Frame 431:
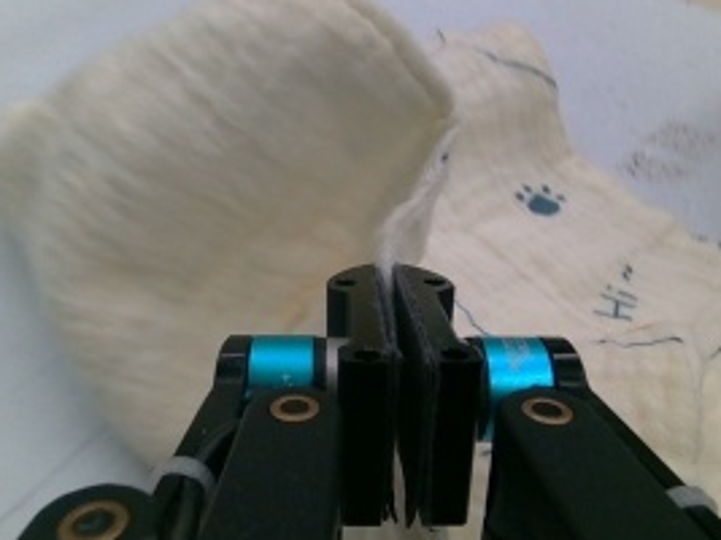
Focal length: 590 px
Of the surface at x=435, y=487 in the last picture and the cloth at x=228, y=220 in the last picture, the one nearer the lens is the surface at x=435, y=487 in the last picture.
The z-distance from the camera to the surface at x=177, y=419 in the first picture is 0.12 m.
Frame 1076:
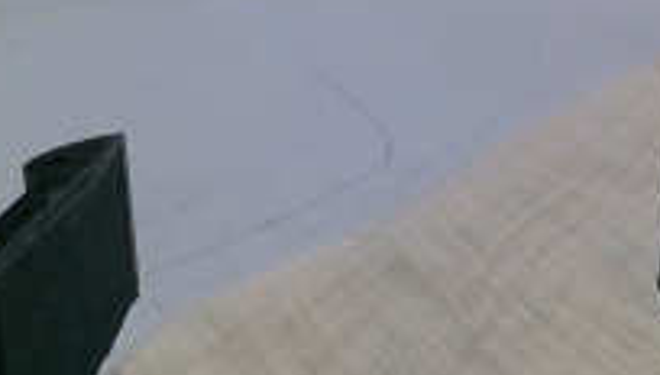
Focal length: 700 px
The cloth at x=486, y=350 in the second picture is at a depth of 0.20 m.
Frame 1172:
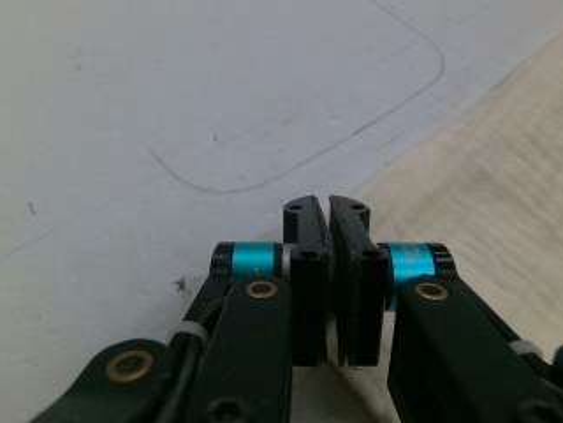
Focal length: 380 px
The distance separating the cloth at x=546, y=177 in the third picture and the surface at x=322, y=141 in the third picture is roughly 0.09 m.
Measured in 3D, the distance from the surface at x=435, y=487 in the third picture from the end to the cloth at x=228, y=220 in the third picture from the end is 0.08 m.
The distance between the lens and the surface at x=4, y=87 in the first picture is 0.22 m.
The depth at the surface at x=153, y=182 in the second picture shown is 0.24 m.
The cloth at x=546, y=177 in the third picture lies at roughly 0.15 m from the camera.
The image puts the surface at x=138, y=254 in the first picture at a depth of 0.12 m.
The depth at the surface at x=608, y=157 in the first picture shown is 0.23 m.
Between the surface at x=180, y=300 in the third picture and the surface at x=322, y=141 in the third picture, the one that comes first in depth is the surface at x=180, y=300 in the third picture.
